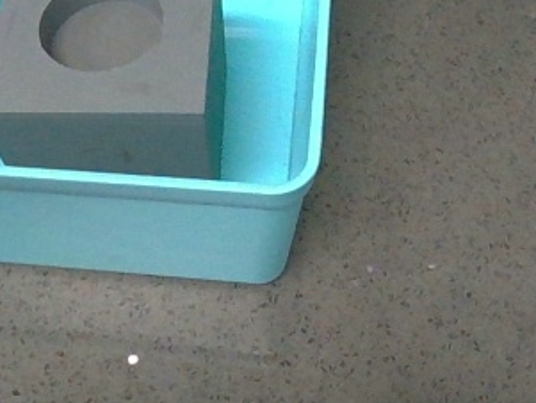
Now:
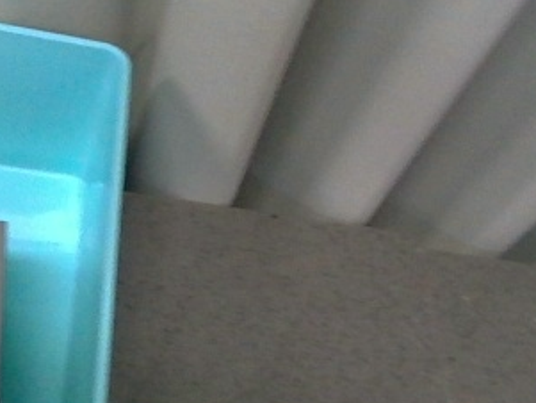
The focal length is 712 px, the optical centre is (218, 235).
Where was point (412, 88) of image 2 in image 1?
out of view
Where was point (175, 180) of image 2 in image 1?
out of view
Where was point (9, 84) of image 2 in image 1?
out of view
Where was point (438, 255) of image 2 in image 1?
out of view
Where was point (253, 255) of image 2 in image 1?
out of view
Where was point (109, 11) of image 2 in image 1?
out of view
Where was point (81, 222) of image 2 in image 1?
out of view
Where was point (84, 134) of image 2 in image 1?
out of view
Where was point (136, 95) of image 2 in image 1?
out of view
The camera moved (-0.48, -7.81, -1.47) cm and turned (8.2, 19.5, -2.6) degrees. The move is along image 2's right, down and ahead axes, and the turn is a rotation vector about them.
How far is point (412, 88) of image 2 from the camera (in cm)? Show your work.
In image 1: out of view, so can't triangulate
Depth by eye: about 39.3 cm
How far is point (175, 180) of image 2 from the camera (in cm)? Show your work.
In image 1: out of view, so can't triangulate
Depth by eye: about 44.9 cm
